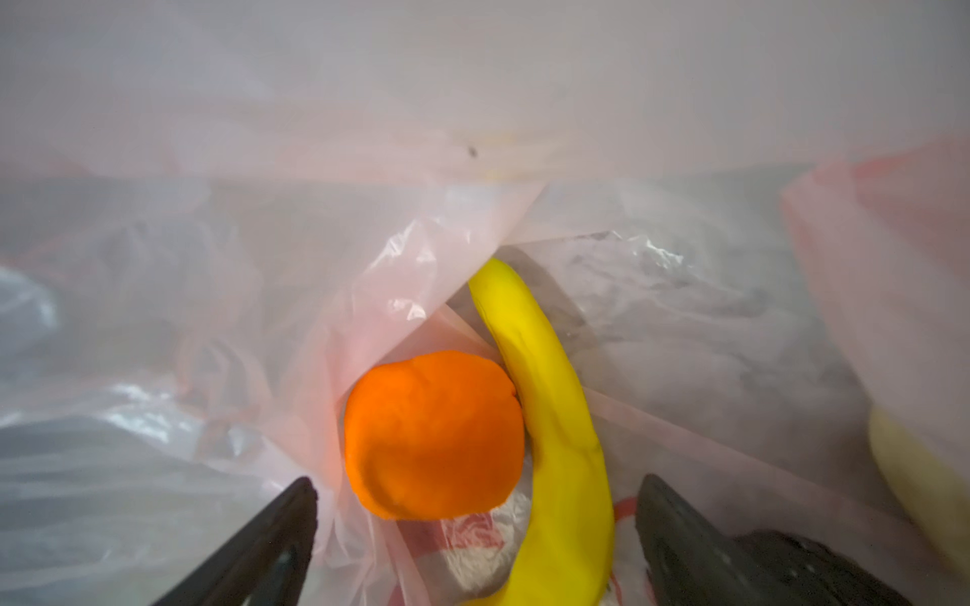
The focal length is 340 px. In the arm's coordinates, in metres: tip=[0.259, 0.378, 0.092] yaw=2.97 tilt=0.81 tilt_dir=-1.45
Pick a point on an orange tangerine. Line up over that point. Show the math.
Orange tangerine: pixel (436, 436)
Where the gripper would land: (499, 473)
Error right in the image ≈ -0.019 m
Error up in the image ≈ 0.013 m
Image right, in the arm's axes = (cos(yaw), sin(yaw)) = (cos(2.97), sin(2.97)) = (-0.985, 0.171)
Image up, in the arm's axes = (-sin(yaw), cos(yaw)) = (-0.171, -0.985)
Move = error right × image right + error up × image up = -0.019 × (-0.985, 0.171) + 0.013 × (-0.171, -0.985) = (0.016, -0.016) m
Goal = tip + move = (0.259, 0.378) + (0.016, -0.016) = (0.275, 0.362) m
Length of the move = √(0.016² + (-0.016)²) = 0.023 m
Lined up already (within 0.02 m)? 0.023 ≥ 0.02, so no
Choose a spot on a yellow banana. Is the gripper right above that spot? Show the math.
Yellow banana: pixel (551, 409)
Where the gripper would land: (499, 473)
Error right in the image ≈ 0.019 m
Error up in the image ≈ 0.021 m
Image right, in the arm's axes = (cos(yaw), sin(yaw)) = (cos(2.97), sin(2.97)) = (-0.985, 0.171)
Image up, in the arm's axes = (-sin(yaw), cos(yaw)) = (-0.171, -0.985)
Move = error right × image right + error up × image up = 0.019 × (-0.985, 0.171) + 0.021 × (-0.171, -0.985) = (-0.022, -0.017) m
Goal = tip + move = (0.259, 0.378) + (-0.022, -0.017) = (0.237, 0.361) m
Length of the move = √((-0.022)² + (-0.017)²) = 0.028 m
Lined up (within 0.02 m)? 0.028 ≥ 0.02, so no
